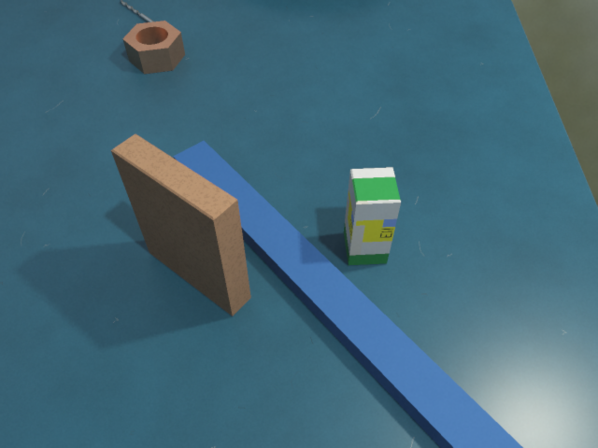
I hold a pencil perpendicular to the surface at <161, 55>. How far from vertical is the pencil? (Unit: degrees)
90
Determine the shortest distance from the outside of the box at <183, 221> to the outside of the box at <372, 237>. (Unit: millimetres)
58
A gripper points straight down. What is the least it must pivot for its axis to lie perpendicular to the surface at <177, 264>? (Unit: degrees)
90
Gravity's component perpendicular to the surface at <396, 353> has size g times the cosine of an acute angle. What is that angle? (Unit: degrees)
0
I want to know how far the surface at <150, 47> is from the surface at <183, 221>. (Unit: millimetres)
217
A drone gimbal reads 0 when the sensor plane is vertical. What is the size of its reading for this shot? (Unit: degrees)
52
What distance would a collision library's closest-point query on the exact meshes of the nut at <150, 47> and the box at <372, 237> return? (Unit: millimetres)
203
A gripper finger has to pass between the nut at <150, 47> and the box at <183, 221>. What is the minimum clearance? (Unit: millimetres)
165
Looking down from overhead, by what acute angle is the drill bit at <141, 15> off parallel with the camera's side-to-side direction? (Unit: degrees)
46
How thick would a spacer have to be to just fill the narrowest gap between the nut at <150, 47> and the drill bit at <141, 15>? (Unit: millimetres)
21
